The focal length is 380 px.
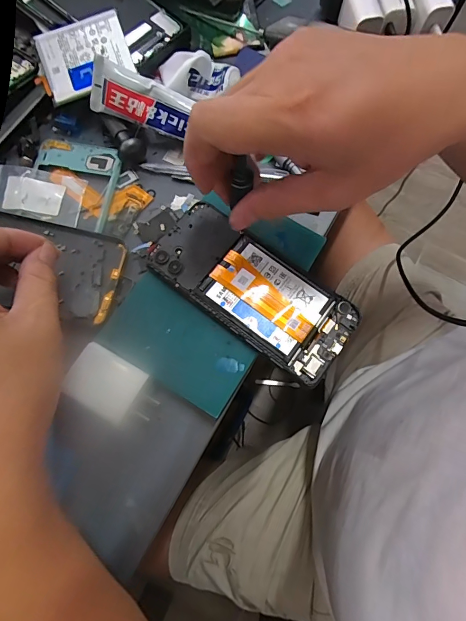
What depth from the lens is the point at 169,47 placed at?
352 mm

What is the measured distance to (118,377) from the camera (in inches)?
10.87

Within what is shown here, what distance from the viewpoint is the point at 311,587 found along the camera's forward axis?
44.4cm

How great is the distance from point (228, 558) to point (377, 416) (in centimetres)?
26.2

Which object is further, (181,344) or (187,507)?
(187,507)

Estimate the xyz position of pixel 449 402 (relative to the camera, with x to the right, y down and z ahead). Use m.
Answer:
(0.162, 0.069, 0.281)

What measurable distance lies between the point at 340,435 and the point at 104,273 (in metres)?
0.31

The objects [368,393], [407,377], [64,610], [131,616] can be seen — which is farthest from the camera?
[368,393]

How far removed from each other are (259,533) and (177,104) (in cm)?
47.8

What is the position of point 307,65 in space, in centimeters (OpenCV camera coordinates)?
(3.5, -11.5, 17.4)

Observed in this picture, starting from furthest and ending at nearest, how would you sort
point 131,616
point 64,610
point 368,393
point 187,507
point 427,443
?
point 187,507
point 368,393
point 427,443
point 131,616
point 64,610

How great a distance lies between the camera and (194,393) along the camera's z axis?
0.892 ft

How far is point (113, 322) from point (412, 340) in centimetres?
38.8

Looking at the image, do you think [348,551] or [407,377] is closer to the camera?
[348,551]

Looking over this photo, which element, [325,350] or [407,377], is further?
[407,377]

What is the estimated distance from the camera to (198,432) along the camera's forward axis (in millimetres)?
283

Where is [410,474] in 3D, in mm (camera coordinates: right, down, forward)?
(130, 120, 276)

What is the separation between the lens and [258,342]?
0.900 ft

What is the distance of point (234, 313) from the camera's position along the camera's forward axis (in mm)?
279

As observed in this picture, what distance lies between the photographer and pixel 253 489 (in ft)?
1.65

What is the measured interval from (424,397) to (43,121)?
1.393 feet

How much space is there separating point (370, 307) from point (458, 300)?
2.282ft

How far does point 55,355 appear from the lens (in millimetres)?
209
